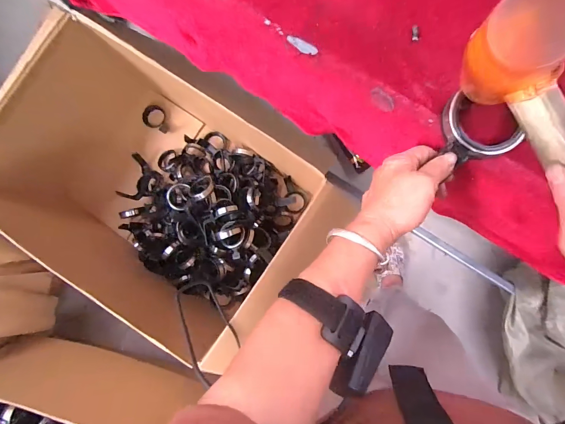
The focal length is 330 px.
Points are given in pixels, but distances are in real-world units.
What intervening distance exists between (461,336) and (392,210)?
1.004 meters

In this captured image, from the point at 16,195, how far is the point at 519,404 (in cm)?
147.3

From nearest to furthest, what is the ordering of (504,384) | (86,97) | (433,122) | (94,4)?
(433,122) < (94,4) < (86,97) < (504,384)

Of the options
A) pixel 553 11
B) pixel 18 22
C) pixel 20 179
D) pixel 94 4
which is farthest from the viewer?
pixel 18 22

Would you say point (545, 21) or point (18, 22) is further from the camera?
point (18, 22)

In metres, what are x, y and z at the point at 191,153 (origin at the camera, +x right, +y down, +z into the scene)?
(-0.291, -0.188, 1.052)

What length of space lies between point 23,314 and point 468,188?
3.400ft

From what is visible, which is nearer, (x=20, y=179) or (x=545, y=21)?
(x=545, y=21)

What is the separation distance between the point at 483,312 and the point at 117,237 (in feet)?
3.850

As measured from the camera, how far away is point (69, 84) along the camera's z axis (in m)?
0.837

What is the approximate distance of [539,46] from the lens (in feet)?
0.668

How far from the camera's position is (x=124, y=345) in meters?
1.046

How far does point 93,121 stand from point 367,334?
3.102 ft

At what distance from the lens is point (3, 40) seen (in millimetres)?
1373

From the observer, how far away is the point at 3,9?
1352mm

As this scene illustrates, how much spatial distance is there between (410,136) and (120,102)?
889 millimetres

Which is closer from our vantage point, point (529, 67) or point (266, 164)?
point (529, 67)

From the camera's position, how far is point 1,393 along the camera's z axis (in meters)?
0.791

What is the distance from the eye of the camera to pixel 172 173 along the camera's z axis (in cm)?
102.3

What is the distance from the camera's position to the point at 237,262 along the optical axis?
930mm

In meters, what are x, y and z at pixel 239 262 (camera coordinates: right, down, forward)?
(-0.122, 0.142, 0.932)

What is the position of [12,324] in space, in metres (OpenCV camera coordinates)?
(-0.663, 0.277, 0.807)

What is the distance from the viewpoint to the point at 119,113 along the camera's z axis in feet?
3.146
